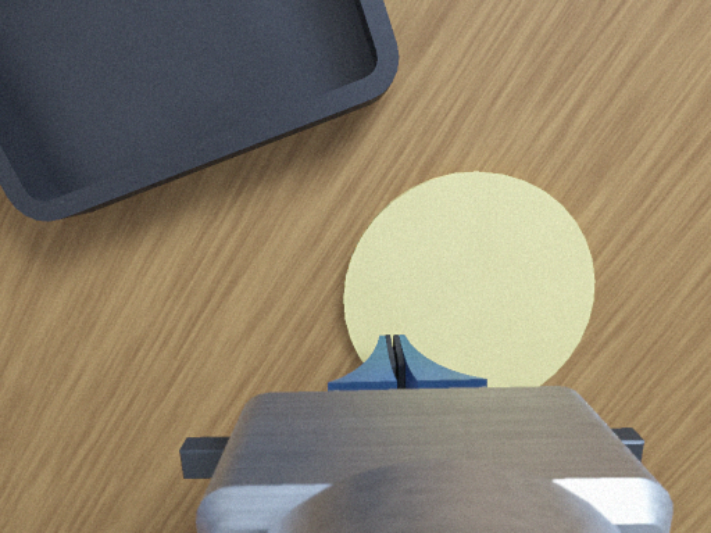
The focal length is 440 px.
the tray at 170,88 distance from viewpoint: 0.15m
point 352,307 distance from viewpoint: 0.17m
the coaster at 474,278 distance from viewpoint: 0.17m
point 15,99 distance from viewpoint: 0.15m
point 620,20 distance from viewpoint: 0.15m
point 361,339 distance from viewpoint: 0.18m
